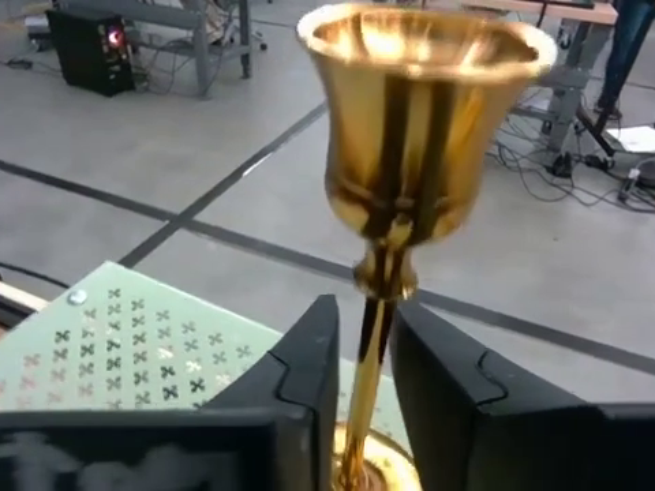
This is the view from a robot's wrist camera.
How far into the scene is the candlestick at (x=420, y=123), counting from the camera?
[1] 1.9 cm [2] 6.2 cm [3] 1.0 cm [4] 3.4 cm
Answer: 2
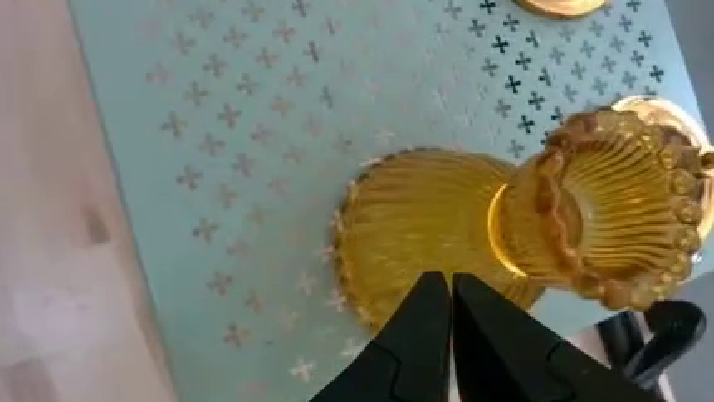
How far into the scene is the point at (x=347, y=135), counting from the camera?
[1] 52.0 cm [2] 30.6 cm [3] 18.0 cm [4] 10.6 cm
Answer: 3
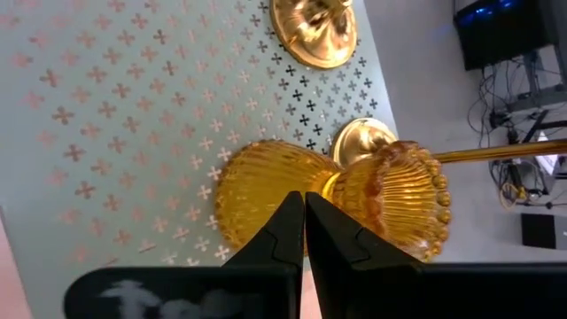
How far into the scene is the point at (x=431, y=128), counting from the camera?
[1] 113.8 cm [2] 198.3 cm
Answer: 2
